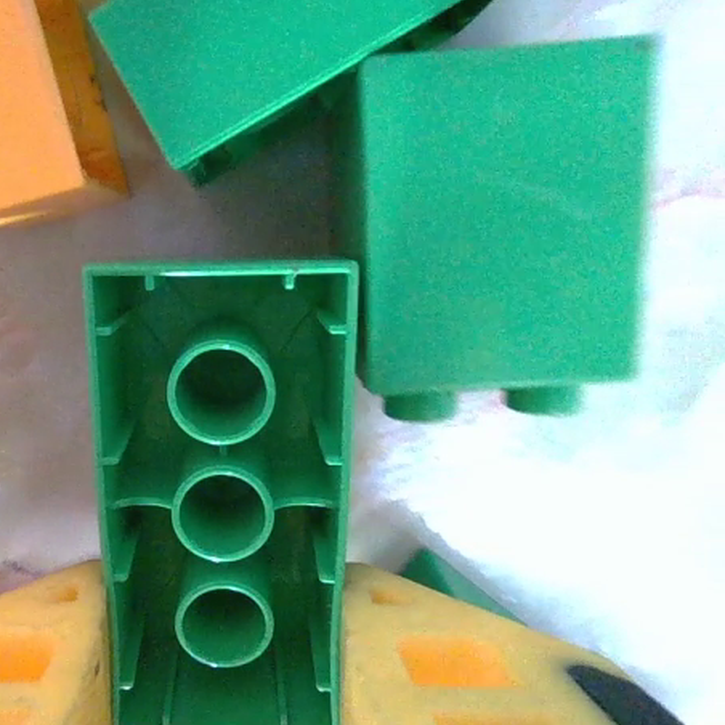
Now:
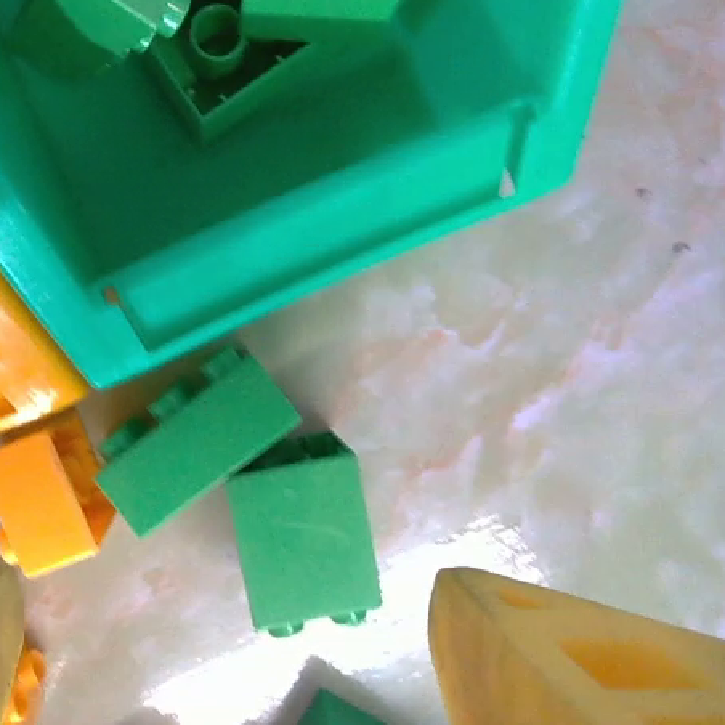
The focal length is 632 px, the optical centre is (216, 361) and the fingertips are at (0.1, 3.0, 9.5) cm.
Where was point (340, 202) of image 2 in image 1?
out of view
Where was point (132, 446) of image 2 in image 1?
out of view
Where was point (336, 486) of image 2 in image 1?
[596, 101]
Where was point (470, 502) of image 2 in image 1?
out of view
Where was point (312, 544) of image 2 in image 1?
[522, 228]
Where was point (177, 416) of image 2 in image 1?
out of view
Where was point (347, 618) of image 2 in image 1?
[545, 396]
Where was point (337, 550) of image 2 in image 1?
[569, 251]
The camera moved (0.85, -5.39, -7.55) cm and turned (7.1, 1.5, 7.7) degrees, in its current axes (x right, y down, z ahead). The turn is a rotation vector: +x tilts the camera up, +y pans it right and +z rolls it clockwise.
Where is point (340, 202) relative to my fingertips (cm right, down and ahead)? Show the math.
Match in image 1: out of view, so can't triangulate
Depth by eye ≈ 13.1 cm
Right of the camera = (x - centre x) × depth / focal length = (340 - 216) × 13.1 / 632 = 2.6 cm
Down from the camera = (y - centre y) × depth / focal length = (202 - 361) × 13.1 / 632 = -3.3 cm
Offset = (right, down, depth) - fingertips = (2.6, -3.3, 13.1) - (0.1, 3.0, 9.5) = (2.5, -6.3, 3.6) cm
Between the fingers? no
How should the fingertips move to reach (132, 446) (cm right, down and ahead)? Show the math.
Match in image 1: out of view, so can't triangulate
Depth by eye ≈ 14.8 cm
Right of the camera = (x - centre x) × depth / focal length = (132 - 216) × 14.8 / 632 = -2.0 cm
Down from the camera = (y - centre y) × depth / focal length = (446 - 361) × 14.8 / 632 = 2.0 cm
Offset = (right, down, depth) - fingertips = (-2.0, 2.0, 14.8) - (0.1, 3.0, 9.5) = (-2.1, -1.0, 5.3) cm
Between the fingers? no
